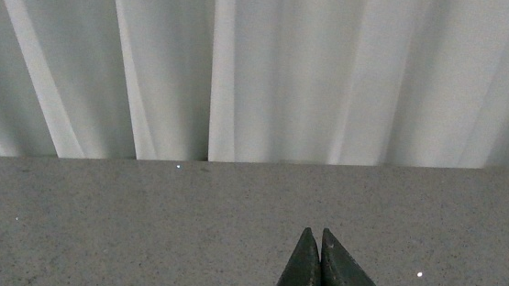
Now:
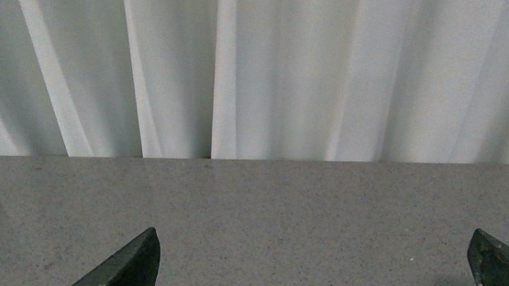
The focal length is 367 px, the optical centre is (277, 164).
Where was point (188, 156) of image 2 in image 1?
[184, 158]
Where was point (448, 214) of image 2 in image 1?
[457, 224]
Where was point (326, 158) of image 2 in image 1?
[329, 161]
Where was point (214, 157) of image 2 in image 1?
[211, 159]
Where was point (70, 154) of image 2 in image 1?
[59, 155]
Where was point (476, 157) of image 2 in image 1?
[486, 161]
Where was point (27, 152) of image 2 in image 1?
[14, 153]
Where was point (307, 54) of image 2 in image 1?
[310, 52]
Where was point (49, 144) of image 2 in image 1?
[38, 144]
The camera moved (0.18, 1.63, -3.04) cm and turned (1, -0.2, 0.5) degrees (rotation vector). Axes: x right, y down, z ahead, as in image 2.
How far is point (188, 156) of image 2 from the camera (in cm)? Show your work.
Same point in image 1: (184, 158)
Lens distortion: small
With the camera's turn undone = (184, 158) rotated by (-1, 0.2, -0.5) degrees = (185, 165)
Parallax in y = 165 - 156 = 9 px, too small to triangulate
Estimated depth ≈ 66.4 cm
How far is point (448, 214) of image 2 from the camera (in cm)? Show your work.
Same point in image 1: (457, 224)
Lens distortion: small
With the camera's turn undone = (457, 224) rotated by (-1, 0.2, -0.5) degrees = (460, 229)
Parallax in y = 229 - 214 = 15 px
Pixels from centre = 229 - 164 = 65 px
Depth = (focal length × move down - pixels from centre × move ahead) / parallax = (367 × 1.63 - 65 × (-3.04)) / 15 = (598.21 - (-197.6)) / 15 = 795.81 / 15 = 53.1 cm
